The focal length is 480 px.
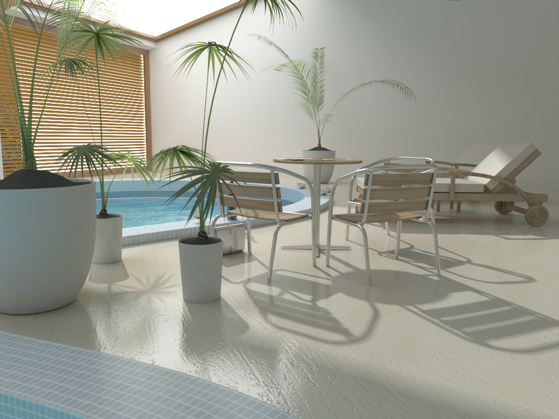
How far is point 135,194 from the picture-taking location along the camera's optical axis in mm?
9197

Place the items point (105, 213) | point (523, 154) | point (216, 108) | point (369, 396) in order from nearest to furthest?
point (369, 396) → point (105, 213) → point (523, 154) → point (216, 108)

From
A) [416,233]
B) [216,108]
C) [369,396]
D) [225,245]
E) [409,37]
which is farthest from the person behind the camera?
[216,108]

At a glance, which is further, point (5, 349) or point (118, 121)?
point (118, 121)

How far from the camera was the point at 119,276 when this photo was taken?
3.11 metres

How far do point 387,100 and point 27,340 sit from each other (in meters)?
8.93

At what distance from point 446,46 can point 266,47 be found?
3809 mm

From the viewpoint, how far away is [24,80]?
9.26 metres

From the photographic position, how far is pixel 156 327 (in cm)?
228

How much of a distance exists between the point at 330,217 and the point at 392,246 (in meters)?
0.95

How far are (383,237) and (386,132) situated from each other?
5.94 metres

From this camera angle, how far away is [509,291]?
286cm

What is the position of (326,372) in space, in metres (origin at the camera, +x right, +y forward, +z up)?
(0.18, 1.86, -0.63)

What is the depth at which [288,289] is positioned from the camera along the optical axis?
2869mm

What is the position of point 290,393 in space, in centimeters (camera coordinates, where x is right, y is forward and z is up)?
(4, 170, -65)

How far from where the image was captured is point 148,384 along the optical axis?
62.8 inches

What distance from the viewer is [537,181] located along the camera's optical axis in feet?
29.2

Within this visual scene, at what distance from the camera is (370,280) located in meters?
2.97

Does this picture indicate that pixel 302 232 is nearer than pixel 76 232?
No

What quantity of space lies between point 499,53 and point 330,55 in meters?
3.26

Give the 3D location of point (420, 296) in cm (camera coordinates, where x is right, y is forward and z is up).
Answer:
(80, 276, -50)

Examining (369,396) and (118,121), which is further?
(118,121)

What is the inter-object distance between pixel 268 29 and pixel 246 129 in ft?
7.31
